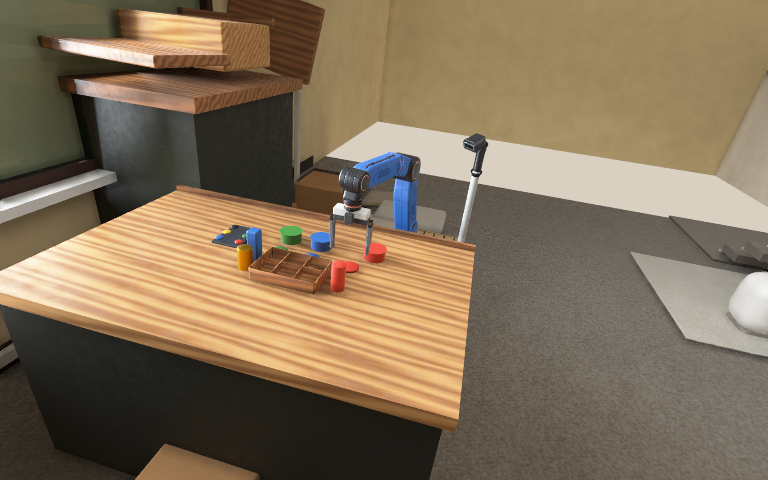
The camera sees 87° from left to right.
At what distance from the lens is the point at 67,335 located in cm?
133.9

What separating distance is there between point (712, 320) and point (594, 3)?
5.978 metres

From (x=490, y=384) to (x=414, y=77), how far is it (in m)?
6.934

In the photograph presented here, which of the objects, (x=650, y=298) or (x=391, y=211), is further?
(x=391, y=211)

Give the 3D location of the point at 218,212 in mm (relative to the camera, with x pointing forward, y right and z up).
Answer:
(1955, -794, 132)

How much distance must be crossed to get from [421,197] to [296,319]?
3629 mm

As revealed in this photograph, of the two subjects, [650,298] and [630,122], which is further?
[630,122]

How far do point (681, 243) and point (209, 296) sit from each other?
4.872m

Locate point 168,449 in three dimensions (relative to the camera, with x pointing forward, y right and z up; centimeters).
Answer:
(145.6, -77.1, -74.9)

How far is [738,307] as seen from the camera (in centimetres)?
296.9

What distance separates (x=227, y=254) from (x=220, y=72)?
66.72 inches

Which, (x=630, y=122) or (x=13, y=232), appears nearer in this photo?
(x=13, y=232)

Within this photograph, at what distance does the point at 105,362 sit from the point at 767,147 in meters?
8.610

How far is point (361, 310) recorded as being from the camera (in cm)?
139.8

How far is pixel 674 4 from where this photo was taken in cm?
655.2

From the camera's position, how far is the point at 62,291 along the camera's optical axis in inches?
51.80

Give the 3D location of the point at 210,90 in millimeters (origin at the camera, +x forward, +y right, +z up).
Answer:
(2089, -890, 767)

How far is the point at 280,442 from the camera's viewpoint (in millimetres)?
1308

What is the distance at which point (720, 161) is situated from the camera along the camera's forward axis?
7321 mm

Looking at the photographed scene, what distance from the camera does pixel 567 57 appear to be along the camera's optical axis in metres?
7.208

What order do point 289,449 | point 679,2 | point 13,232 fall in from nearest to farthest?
point 289,449 → point 13,232 → point 679,2

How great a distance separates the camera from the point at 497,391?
2240mm

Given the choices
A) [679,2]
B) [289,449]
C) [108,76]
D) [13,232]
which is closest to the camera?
[289,449]
